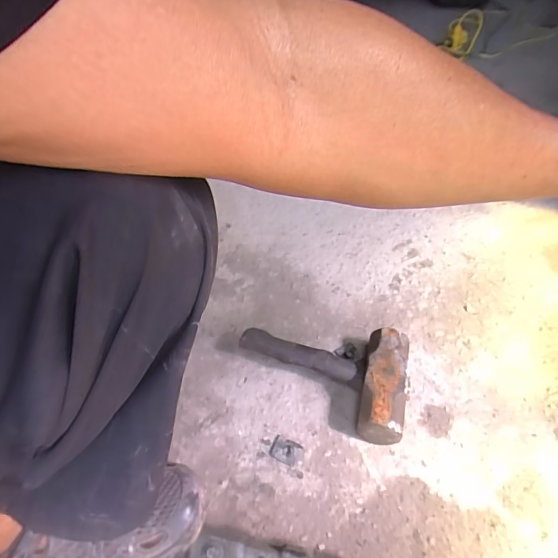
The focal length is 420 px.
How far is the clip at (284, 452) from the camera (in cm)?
56.3
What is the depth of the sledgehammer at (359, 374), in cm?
61.4
